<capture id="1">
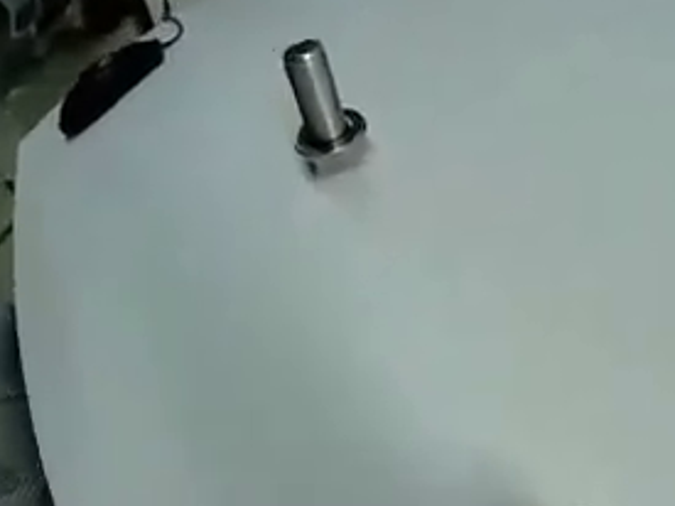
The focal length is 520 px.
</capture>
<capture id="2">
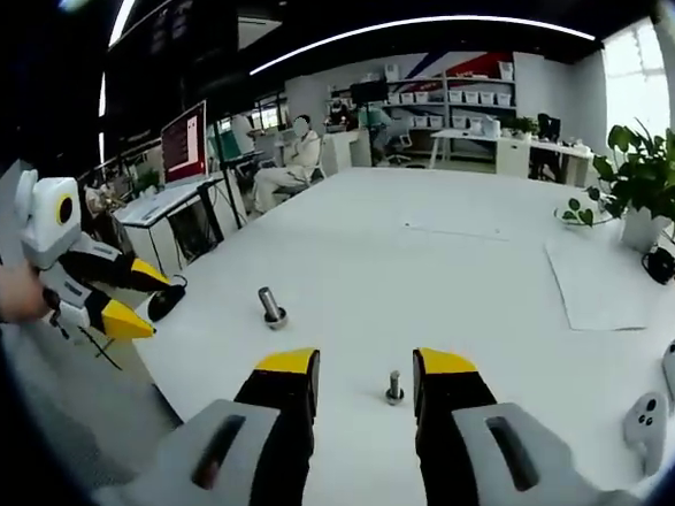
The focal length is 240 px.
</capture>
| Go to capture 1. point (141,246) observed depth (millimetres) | 287 |
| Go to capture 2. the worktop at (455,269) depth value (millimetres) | 397 |
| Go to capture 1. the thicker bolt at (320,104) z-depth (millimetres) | 239 |
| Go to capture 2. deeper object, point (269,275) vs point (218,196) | point (218,196) |
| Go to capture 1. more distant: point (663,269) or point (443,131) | point (443,131) |
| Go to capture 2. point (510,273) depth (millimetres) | 355 |
